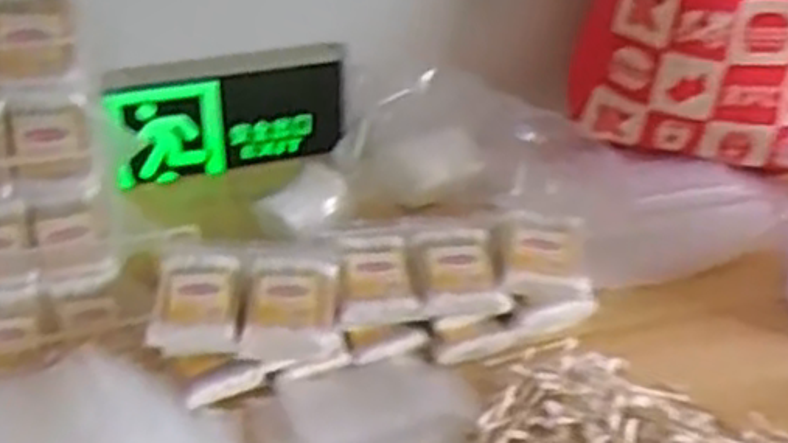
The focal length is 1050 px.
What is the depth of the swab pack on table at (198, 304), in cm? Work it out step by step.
Endpoints: (192, 254), (192, 355)
True span ≈ 6.9 cm
Span in the image = 355 − 254 = 101 px
Distance = focal length × true span / span in the image = 1050 × 6.9 / 101 = 71.7 cm
